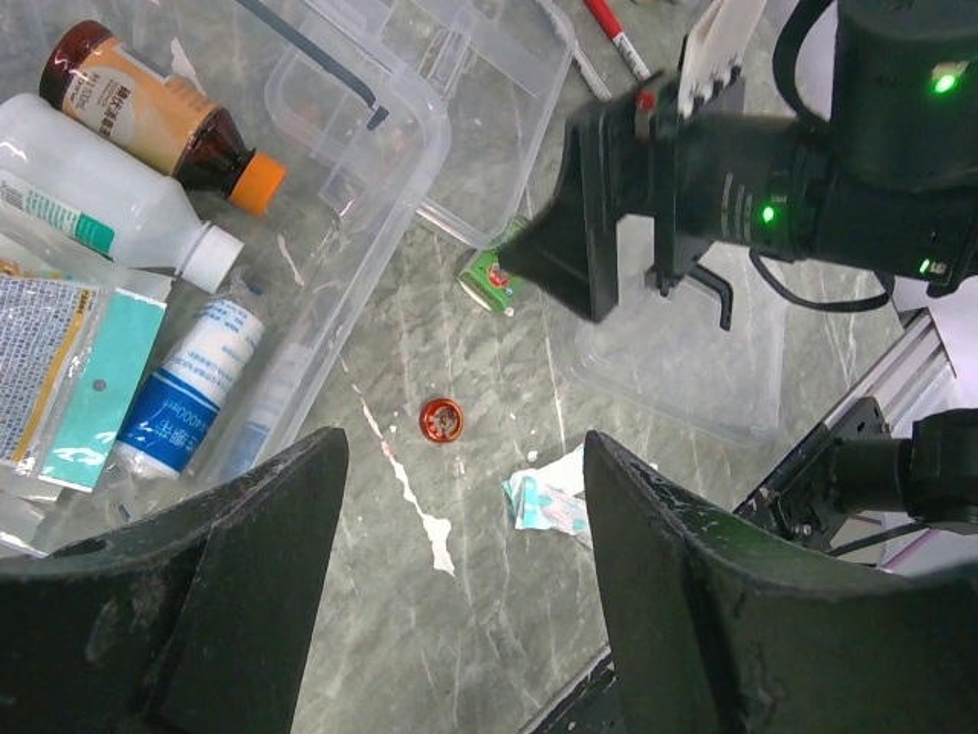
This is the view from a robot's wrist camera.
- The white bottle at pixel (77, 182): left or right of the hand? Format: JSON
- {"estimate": "left"}
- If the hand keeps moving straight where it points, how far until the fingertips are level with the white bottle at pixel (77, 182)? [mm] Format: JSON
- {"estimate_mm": 130}
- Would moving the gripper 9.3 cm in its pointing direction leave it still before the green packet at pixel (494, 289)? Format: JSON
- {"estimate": true}
